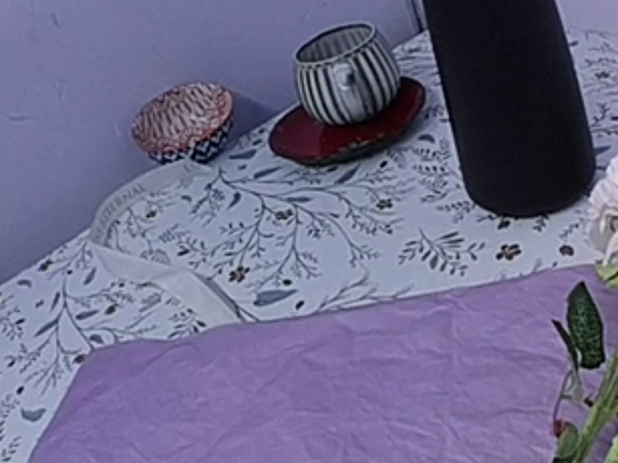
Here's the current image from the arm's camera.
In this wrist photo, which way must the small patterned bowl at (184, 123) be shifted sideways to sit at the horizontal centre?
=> Right.
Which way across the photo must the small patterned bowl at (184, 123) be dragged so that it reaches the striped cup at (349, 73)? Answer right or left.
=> Right.
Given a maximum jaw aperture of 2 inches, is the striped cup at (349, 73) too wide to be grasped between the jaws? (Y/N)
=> Y.
